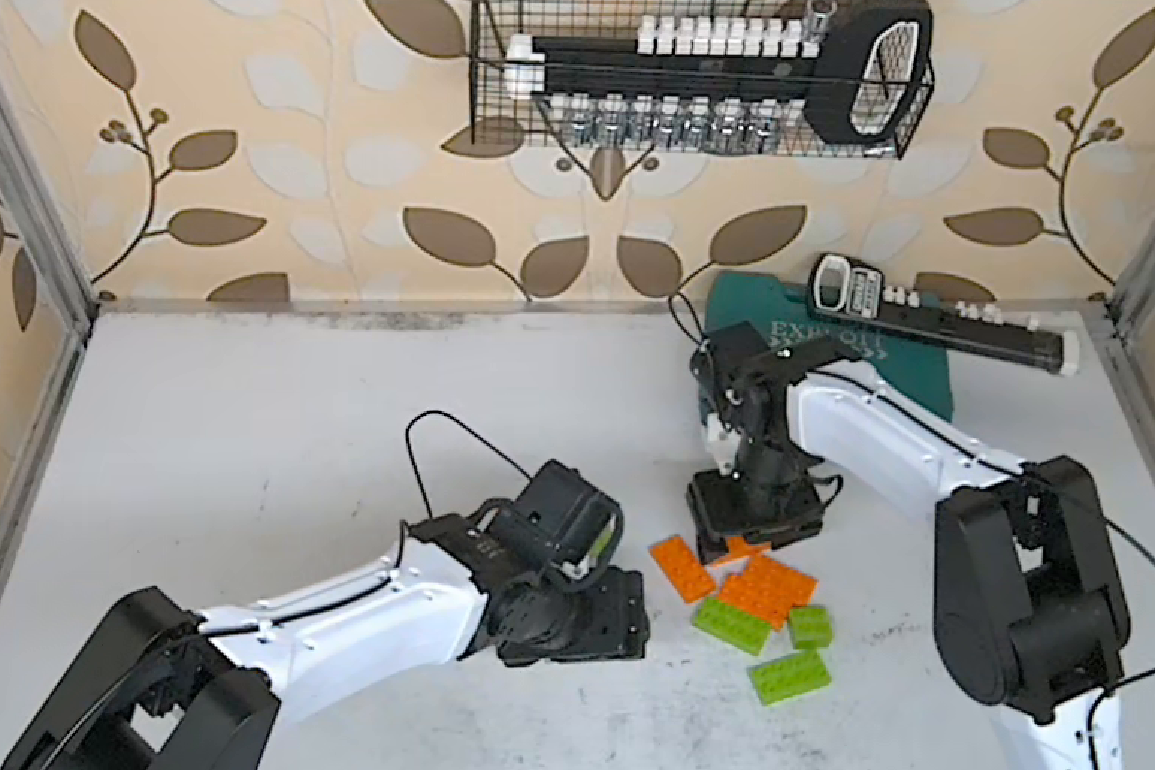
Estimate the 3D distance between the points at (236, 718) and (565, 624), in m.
0.34
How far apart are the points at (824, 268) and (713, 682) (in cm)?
47.4
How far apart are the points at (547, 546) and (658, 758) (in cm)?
29.9
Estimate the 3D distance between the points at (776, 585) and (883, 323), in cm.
31.2
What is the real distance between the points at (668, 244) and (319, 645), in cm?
77.1
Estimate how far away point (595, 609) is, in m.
0.81
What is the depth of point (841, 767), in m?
0.90
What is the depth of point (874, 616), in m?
0.99
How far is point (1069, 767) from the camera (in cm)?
63.1
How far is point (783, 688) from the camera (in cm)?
94.6
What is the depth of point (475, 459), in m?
0.83
